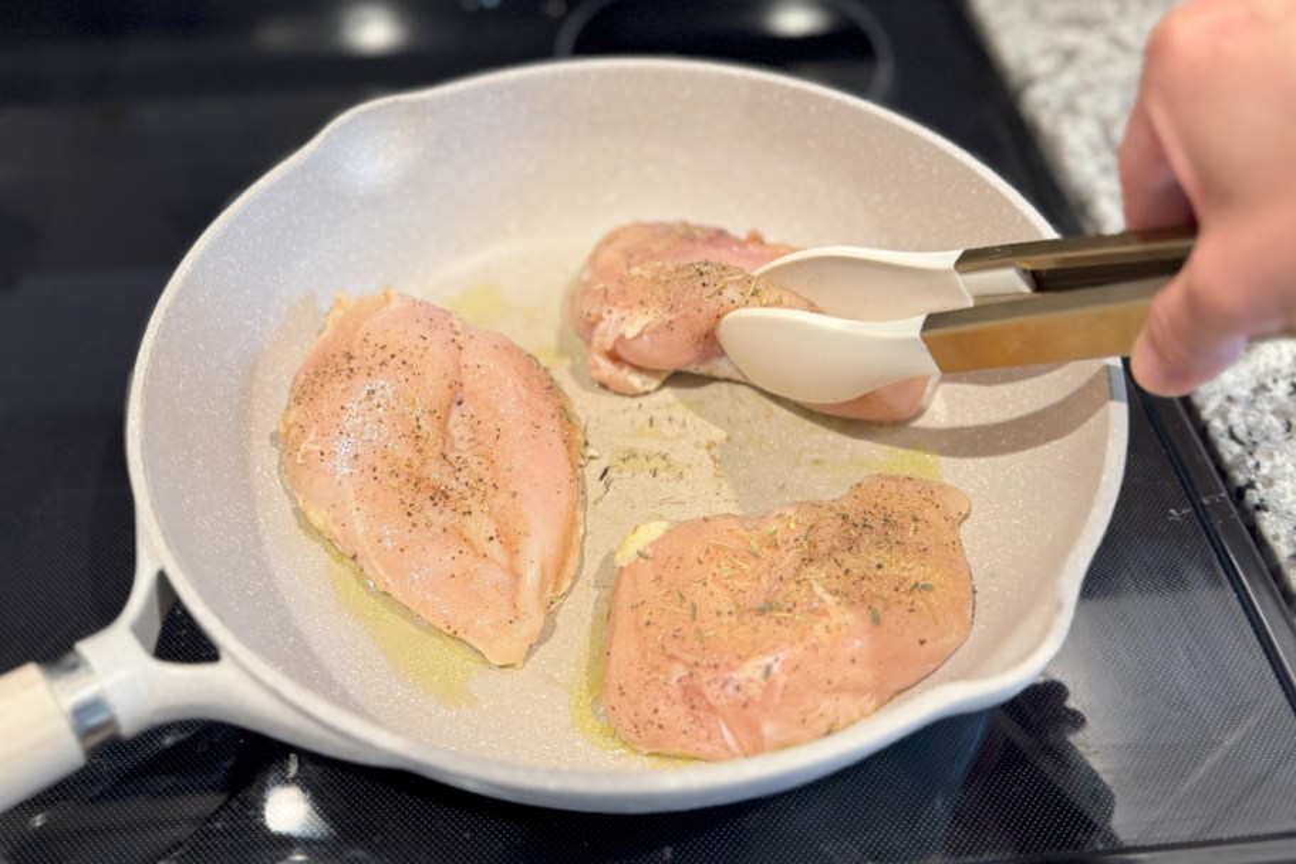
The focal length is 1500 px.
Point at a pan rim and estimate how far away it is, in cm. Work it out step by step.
Location: (617, 782)
Endpoints: (127, 441), (1065, 633)
Size in pixels = sqrt((1065 - 127)^2 + (633 - 441)^2) = 957 px
True size ≈ 24.8 cm
Distance from the camera = focal length * true size / size in pixels = 1500 * 24.8 / 957 = 38.9 cm
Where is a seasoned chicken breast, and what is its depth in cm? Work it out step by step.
Location: (438, 468)
Endpoints: (336, 303), (540, 630)
Size in pixels = sqrt((540 - 336)^2 + (630 - 303)^2) = 385 px
True size ≈ 12.5 cm
Distance from the camera = focal length * true size / size in pixels = 1500 * 12.5 / 385 = 48.7 cm
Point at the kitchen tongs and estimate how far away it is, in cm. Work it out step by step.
Location: (969, 336)
Endpoints: (731, 357), (1183, 263)
Size in pixels = sqrt((1183 - 731)^2 + (357 - 263)^2) = 462 px
True size ≈ 14.1 cm
Distance from the camera = focal length * true size / size in pixels = 1500 * 14.1 / 462 = 45.8 cm
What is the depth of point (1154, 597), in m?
0.483
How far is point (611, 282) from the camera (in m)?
0.532
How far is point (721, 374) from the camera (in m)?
0.530
